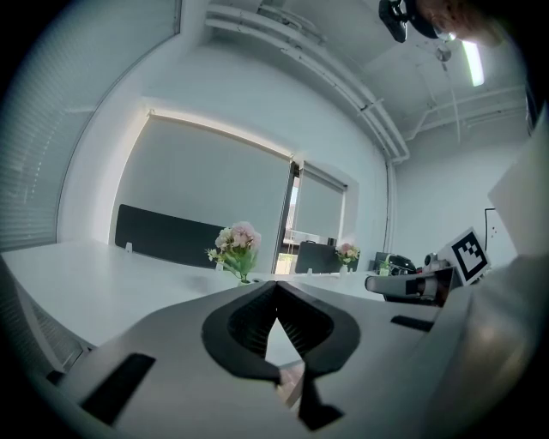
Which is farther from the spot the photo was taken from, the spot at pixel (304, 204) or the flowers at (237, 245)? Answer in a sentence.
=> As for the spot at pixel (304, 204) and the flowers at (237, 245), the farther away is the spot at pixel (304, 204).
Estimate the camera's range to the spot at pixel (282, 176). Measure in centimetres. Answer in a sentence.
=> The spot at pixel (282, 176) has a depth from the camera of 104.9 centimetres.
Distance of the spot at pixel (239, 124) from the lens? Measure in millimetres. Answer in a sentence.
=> The spot at pixel (239, 124) is at a depth of 800 millimetres.
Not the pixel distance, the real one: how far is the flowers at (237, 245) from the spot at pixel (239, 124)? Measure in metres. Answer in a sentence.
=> The actual distance between the flowers at (237, 245) and the spot at pixel (239, 124) is close to 0.894 metres.
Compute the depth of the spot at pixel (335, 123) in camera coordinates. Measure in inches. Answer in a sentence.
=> The spot at pixel (335, 123) sits 47.9 inches from the camera.
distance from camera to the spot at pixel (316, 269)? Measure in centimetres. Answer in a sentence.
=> From the viewpoint of this photo, the spot at pixel (316, 269) is 92.1 centimetres away.
